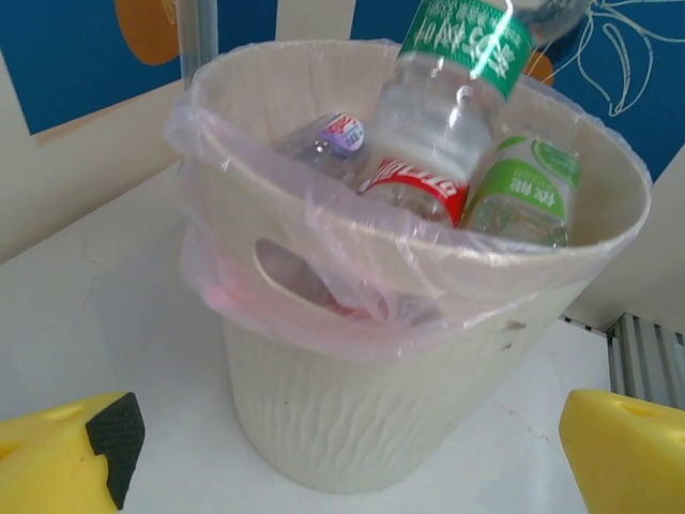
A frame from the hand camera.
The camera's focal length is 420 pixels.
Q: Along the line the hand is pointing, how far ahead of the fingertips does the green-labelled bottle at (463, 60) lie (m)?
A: 0.174 m
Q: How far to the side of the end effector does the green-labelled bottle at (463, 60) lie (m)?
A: 0.061 m right
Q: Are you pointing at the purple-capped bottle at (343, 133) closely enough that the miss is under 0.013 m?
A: no
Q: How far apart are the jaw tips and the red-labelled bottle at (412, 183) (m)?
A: 0.164 m
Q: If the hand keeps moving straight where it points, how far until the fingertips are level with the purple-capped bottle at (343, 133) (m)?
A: 0.219 m
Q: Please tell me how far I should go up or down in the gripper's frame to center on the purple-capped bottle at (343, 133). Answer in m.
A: 0.024 m up
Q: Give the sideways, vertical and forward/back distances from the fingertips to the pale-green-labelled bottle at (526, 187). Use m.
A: 0.101 m right, 0.004 m up, 0.163 m forward
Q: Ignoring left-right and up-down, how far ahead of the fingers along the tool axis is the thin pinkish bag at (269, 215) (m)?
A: 0.090 m
